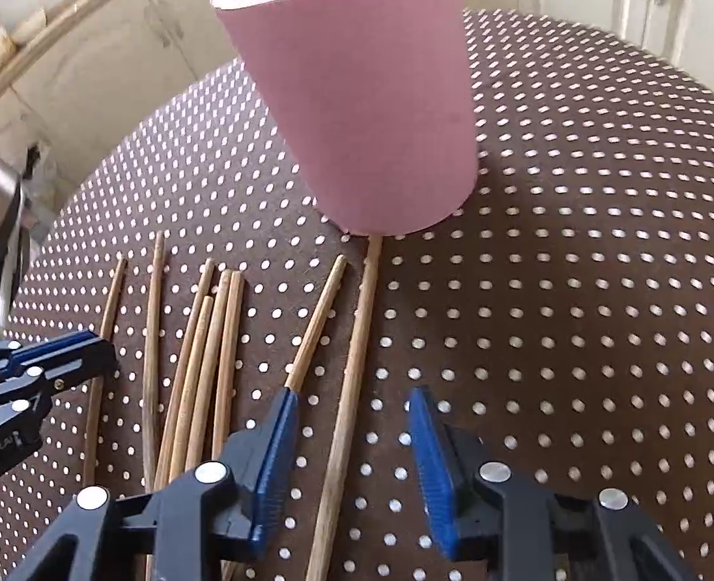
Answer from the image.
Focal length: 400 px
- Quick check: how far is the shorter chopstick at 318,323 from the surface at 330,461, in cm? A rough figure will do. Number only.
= 5
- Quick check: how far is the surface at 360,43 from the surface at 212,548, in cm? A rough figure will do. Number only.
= 11
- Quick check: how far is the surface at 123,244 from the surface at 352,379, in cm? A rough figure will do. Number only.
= 15
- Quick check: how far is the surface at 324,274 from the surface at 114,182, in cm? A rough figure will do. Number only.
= 18
